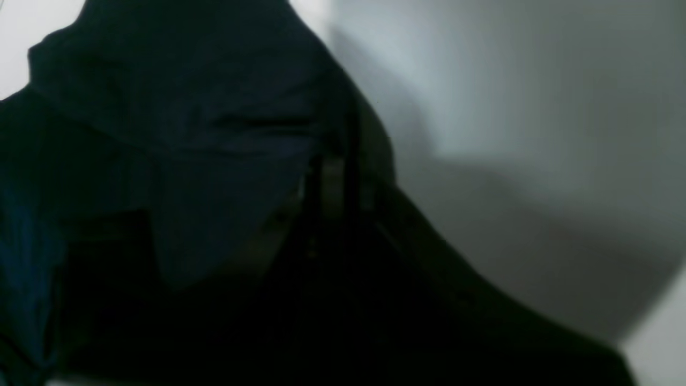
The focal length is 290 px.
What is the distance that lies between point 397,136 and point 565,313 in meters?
0.099

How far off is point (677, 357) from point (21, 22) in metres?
0.570

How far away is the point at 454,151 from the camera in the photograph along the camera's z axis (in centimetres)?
13.0

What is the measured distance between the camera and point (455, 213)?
130mm

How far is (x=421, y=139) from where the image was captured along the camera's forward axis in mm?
136

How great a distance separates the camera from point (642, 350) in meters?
0.104

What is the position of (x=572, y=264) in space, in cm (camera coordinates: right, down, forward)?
(8.8, 2.7, 11.3)

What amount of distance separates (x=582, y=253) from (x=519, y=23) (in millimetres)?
94

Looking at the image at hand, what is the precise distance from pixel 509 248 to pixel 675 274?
52 mm

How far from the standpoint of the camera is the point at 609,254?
0.108 meters

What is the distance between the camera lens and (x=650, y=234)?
0.104 meters

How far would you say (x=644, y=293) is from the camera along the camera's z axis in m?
0.104

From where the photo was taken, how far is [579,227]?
11.2cm

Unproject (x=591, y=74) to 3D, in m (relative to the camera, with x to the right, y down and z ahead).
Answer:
(0.093, -0.045, 0.109)

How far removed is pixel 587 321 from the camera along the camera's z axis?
111 millimetres

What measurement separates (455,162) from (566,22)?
6.6 centimetres

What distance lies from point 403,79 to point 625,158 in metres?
0.091

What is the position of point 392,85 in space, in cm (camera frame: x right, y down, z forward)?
(2.3, -5.1, 14.0)
